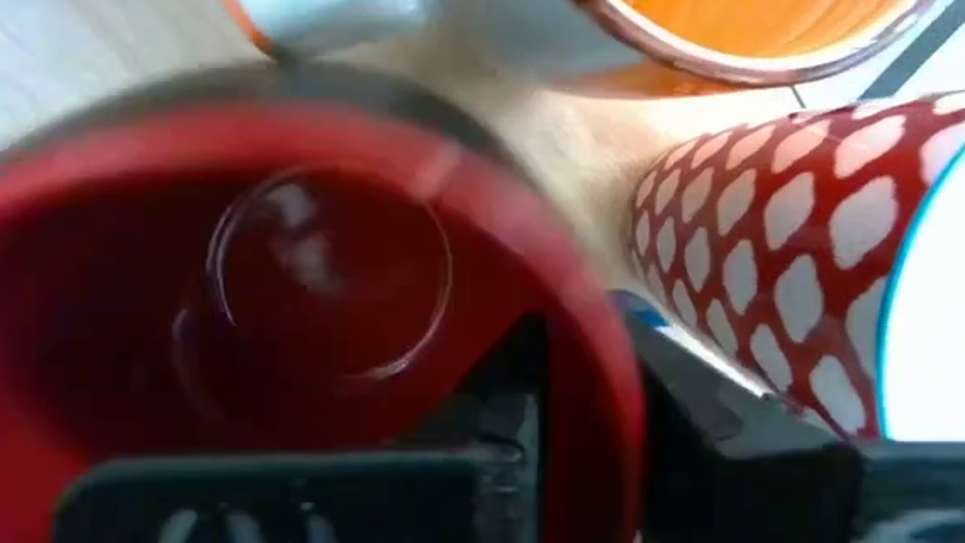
If the dark red mug near 287,291 were nudged slightly to the right from the camera's view, would the dark red mug near 287,291 and the red-and-white patterned mug near 830,236 end up further apart or closer together?
A. further apart
B. closer together
B.

Which way would a fan aimed from the red-and-white patterned mug near 830,236 at the dark red mug near 287,291 push the air, right or left as seen by the camera?
A. right
B. left
B.

If a portrait-mode effect kept the foreground crisp and blurred the background, which of the dark red mug near 287,291 or the red-and-white patterned mug near 830,236 would end up blurrier?
A. the red-and-white patterned mug
B. the dark red mug
B.

